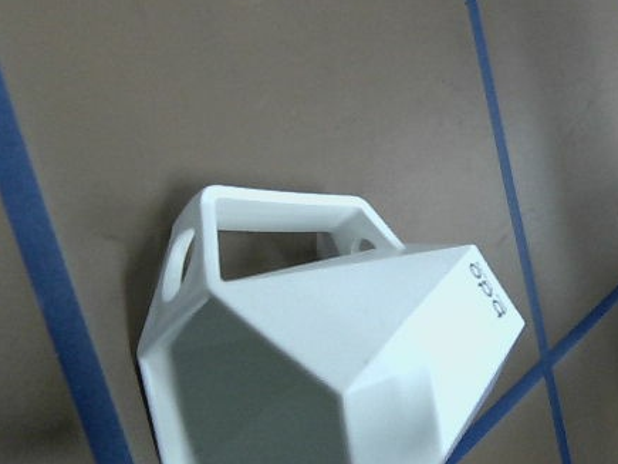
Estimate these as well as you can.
Does pixel (595,225) fall at a range of less than 30cm from the camera? Return a boolean.

False

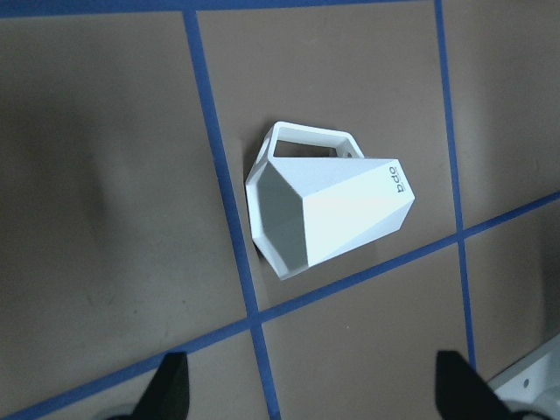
Does pixel (139,281) fall at a range of less than 10cm from the camera? Return a boolean.

False

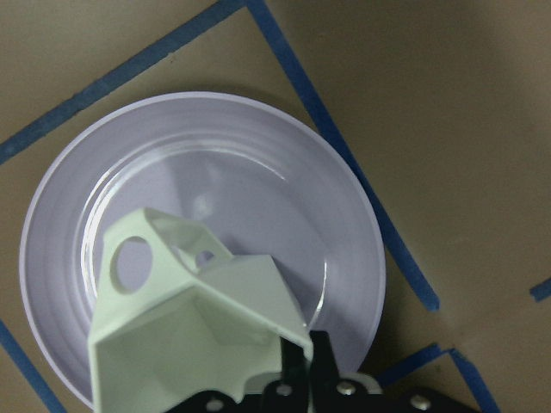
Does pixel (411,393) fall at a range of less than 20cm from the camera? Return a boolean.

True

